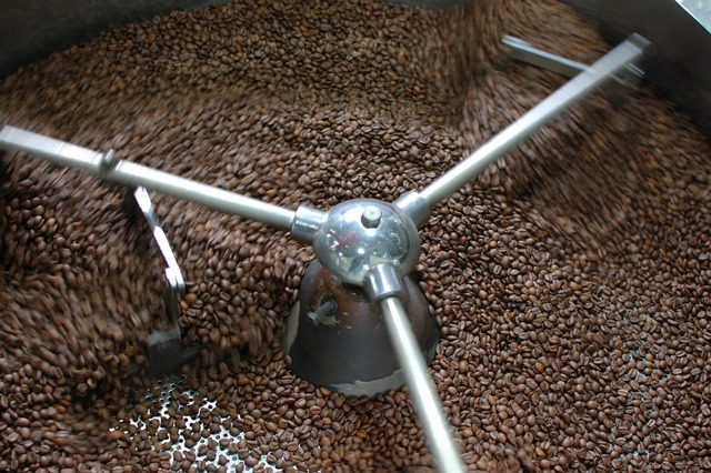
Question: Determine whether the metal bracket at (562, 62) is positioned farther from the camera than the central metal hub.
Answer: yes

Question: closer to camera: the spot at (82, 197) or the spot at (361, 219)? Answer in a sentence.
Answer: The closer one is the spot at (361, 219).

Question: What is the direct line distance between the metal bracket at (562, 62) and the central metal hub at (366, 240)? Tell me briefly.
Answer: Best guess: 0.388m.

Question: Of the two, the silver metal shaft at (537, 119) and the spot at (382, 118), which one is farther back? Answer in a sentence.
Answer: The spot at (382, 118) is farther.

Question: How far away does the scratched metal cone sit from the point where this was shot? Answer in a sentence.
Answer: The scratched metal cone sits about 1.098m away.

